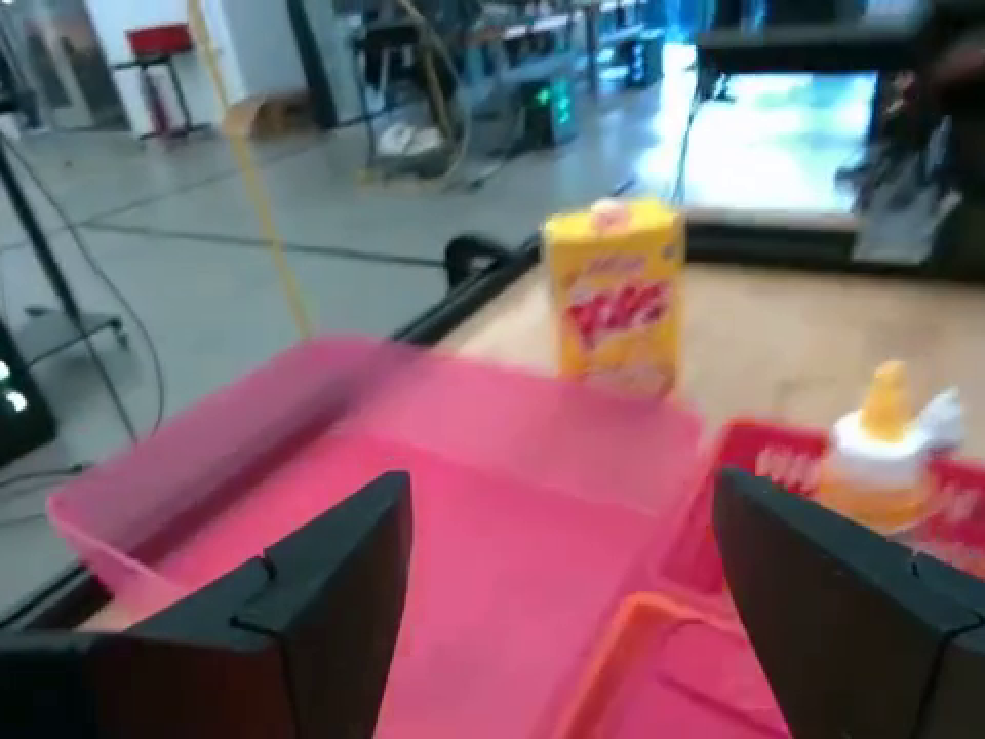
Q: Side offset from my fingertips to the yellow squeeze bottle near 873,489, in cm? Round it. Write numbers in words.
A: Right eleven centimetres.
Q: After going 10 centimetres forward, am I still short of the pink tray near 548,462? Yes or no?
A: Yes.
